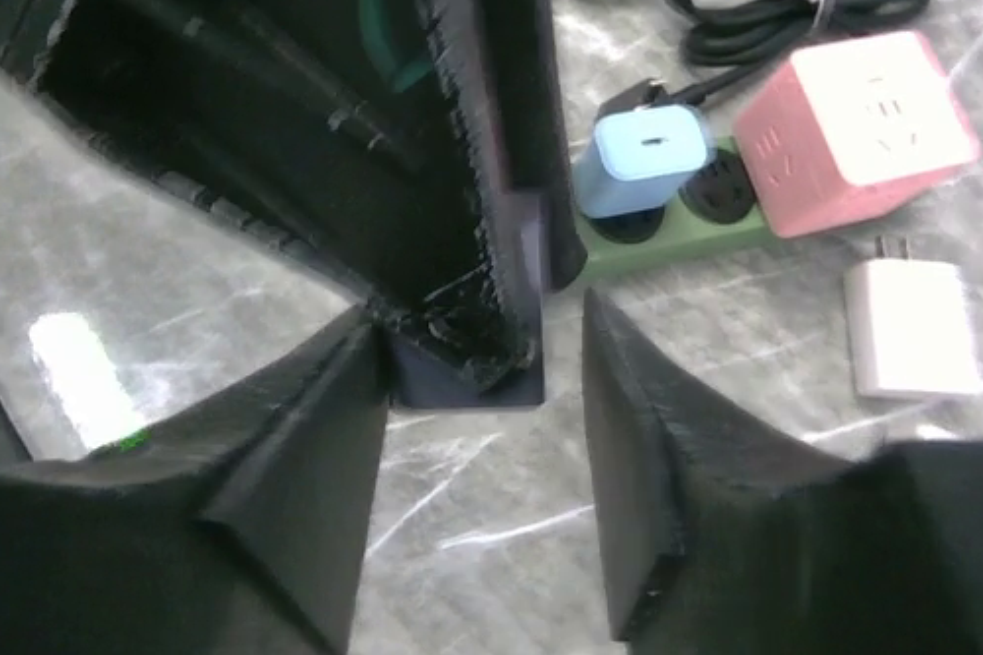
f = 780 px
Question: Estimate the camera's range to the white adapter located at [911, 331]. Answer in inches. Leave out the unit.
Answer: 13.2

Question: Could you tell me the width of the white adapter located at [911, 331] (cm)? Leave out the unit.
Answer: 5.2

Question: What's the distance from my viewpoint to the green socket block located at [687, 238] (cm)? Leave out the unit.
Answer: 33.2

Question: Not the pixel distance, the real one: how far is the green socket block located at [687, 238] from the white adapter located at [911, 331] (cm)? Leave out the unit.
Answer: 10.7

